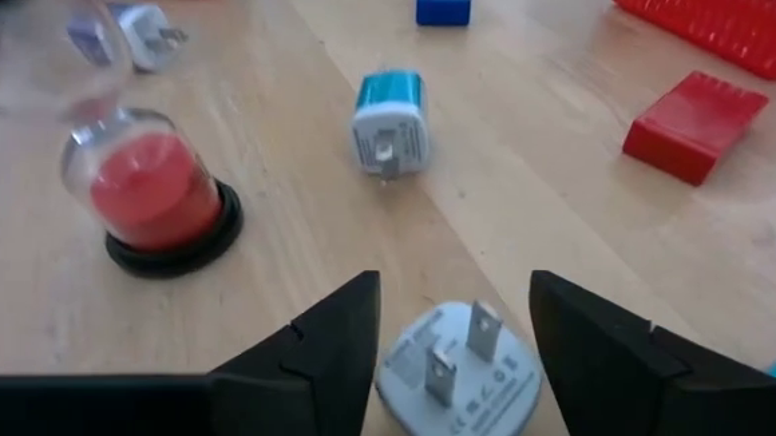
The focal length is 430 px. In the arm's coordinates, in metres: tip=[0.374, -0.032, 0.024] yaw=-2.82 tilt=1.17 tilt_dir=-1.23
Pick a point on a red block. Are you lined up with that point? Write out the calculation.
Red block: pixel (691, 123)
Going straight down, the gripper lands at: (453, 345)
Offset right in the picture ≈ 0.105 m
Offset up in the picture ≈ 0.090 m
Picture right, in the arm's axes = (cos(yaw), sin(yaw)) = (cos(-2.82), sin(-2.82)) = (-0.949, -0.316)
Picture up, in the arm's axes = (-sin(yaw), cos(yaw)) = (0.316, -0.949)
Move = offset right × picture right + offset up × picture up = 0.105 × (-0.949, -0.316) + 0.090 × (0.316, -0.949) = (-0.071, -0.119) m
Goal = tip + move = (0.374, -0.032) + (-0.071, -0.119) = (0.303, -0.151) m
Distance to move = √((-0.071)² + (-0.119)²) = 0.139 m
Lined up (within 0.02 m)? 0.139 ≥ 0.02, so no
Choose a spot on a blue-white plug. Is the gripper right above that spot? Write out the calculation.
Blue-white plug: pixel (388, 122)
Going straight down, the gripper lands at: (453, 345)
Offset right in the picture ≈ -0.020 m
Offset up in the picture ≈ 0.076 m
Picture right, in the arm's axes = (cos(yaw), sin(yaw)) = (cos(-2.82), sin(-2.82)) = (-0.949, -0.316)
Picture up, in the arm's axes = (-sin(yaw), cos(yaw)) = (0.316, -0.949)
Move = offset right × picture right + offset up × picture up = -0.020 × (-0.949, -0.316) + 0.076 × (0.316, -0.949) = (0.043, -0.066) m
Goal = tip + move = (0.374, -0.032) + (0.043, -0.066) = (0.417, -0.098) m
Distance to move = √(0.043² + (-0.066)²) = 0.079 m
Lined up (within 0.02 m)? 0.079 ≥ 0.02, so no
